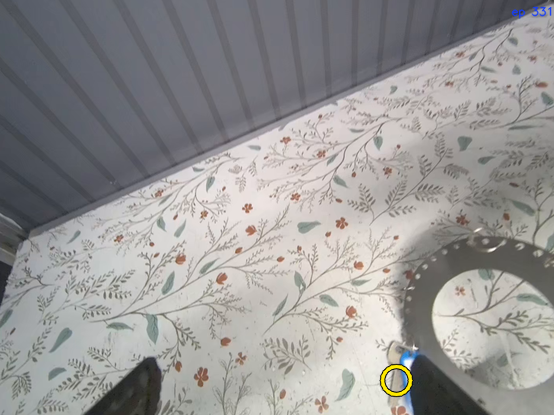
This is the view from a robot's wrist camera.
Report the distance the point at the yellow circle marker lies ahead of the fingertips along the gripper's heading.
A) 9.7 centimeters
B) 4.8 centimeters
A
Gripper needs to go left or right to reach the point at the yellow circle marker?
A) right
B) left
A
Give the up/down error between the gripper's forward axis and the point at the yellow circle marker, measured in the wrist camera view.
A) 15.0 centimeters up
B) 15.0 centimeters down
B
